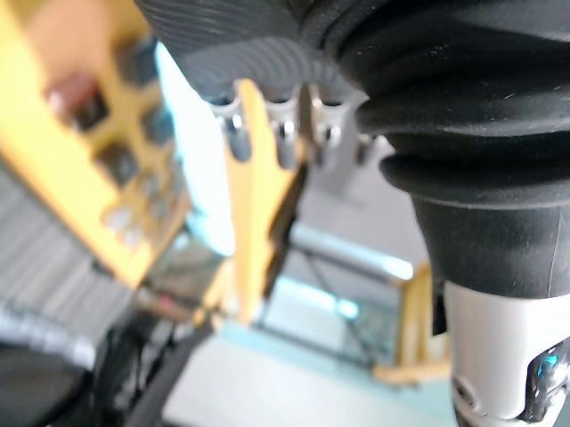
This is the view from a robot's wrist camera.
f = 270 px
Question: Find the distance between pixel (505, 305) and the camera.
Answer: 0.078m

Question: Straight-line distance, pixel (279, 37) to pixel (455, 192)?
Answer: 0.063m

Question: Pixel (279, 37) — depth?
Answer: 0.077m

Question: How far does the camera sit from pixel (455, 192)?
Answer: 0.062m

